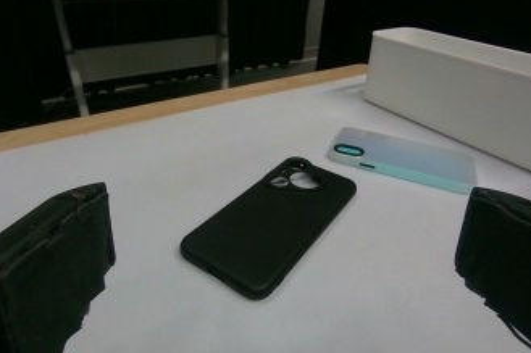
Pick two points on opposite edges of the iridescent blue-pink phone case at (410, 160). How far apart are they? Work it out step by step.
Real span ≈ 15.3 cm
Edge pixels: (332, 142), (476, 176)
Span in pixels = √((476 − 332)² + (176 − 142)²) = 148 px
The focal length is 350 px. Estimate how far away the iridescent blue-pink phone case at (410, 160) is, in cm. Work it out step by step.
Depth = focal length × real span / span in pixels = 350 × 15.3 / 148 = 36.2 cm
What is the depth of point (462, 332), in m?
0.214
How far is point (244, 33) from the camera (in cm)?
239.7
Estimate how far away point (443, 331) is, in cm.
21.5
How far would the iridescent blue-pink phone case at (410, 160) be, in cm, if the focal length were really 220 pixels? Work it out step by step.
Depth = focal length × real span / span in pixels = 220 × 15.3 / 148 = 22.7 cm
